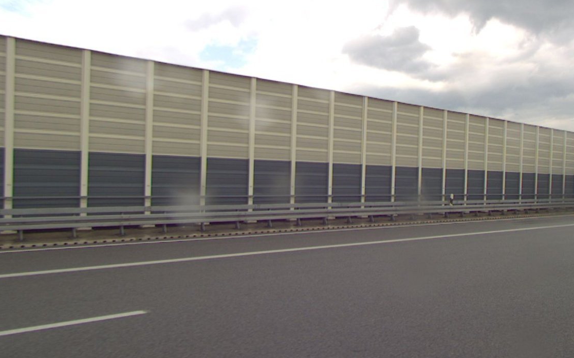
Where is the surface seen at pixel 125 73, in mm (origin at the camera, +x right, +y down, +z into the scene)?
(-5151, -3249, 16604)

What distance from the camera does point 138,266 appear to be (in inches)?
385

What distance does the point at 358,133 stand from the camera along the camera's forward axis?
74.9ft

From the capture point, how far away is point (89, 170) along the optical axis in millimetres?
16037

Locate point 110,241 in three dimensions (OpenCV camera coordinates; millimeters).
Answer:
(-4869, 1666, 14337)

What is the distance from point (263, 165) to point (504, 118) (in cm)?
1754

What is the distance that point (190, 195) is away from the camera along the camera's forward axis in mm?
17770

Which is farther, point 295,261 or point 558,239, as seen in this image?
point 558,239

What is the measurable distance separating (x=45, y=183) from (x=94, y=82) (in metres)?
3.31

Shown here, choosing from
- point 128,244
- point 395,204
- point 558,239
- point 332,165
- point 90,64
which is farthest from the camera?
point 395,204

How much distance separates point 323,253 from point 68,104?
30.4ft

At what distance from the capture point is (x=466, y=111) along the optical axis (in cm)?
2752

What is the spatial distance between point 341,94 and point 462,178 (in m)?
9.60

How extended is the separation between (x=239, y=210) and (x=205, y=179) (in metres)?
1.88

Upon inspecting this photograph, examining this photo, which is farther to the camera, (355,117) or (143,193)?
(355,117)

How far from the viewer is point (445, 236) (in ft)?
50.0

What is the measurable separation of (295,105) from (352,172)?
4152mm

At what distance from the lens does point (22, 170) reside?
14959 millimetres

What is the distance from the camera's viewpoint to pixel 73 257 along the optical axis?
11119mm

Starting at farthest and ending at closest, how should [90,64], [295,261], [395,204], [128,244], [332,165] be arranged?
[395,204] > [332,165] > [90,64] > [128,244] > [295,261]

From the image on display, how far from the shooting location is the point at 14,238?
1405cm

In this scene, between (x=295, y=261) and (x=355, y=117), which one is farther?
(x=355, y=117)

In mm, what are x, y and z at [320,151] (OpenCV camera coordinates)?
(1456, -1135, 21501)
